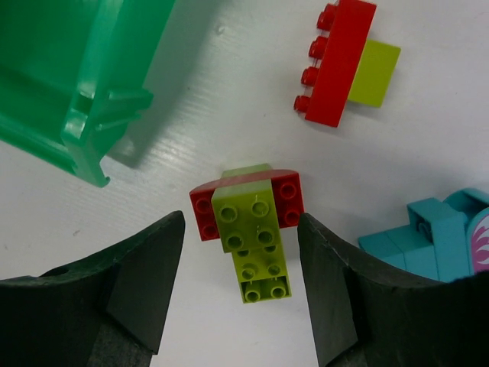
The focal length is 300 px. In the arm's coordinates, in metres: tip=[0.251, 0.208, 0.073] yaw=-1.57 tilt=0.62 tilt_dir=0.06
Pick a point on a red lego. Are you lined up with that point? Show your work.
Red lego: pixel (347, 19)
Spot straight below the gripper: (240, 217)
Offset right in the picture ≈ 0.053 m
Offset up in the picture ≈ 0.097 m
Picture right, in the arm's axes = (cos(yaw), sin(yaw)) = (cos(-1.57), sin(-1.57)) = (0.001, -1.000)
Picture up, in the arm's axes = (-sin(yaw), cos(yaw)) = (1.000, 0.001)
Move = offset right * picture right + offset up * picture up = 0.053 * (0.001, -1.000) + 0.097 * (1.000, 0.001) = (0.097, -0.053) m
New position = tip + move = (0.251, 0.208) + (0.097, -0.053) = (0.348, 0.155) m
Length of the move = sqrt(0.097^2 + (-0.053)^2) = 0.111 m
Lined up (within 0.02 m)? 0.111 >= 0.02, so no
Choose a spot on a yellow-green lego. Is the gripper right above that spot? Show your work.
Yellow-green lego: pixel (379, 56)
Spot straight below the gripper: (240, 217)
Offset right in the picture ≈ 0.072 m
Offset up in the picture ≈ 0.079 m
Picture right, in the arm's axes = (cos(yaw), sin(yaw)) = (cos(-1.57), sin(-1.57)) = (0.001, -1.000)
Picture up, in the arm's axes = (-sin(yaw), cos(yaw)) = (1.000, 0.001)
Move = offset right * picture right + offset up * picture up = 0.072 * (0.001, -1.000) + 0.079 * (1.000, 0.001) = (0.079, -0.072) m
New position = tip + move = (0.251, 0.208) + (0.079, -0.072) = (0.330, 0.136) m
Length of the move = sqrt(0.079^2 + (-0.072)^2) = 0.107 m
Lined up (within 0.02 m)? 0.107 >= 0.02, so no
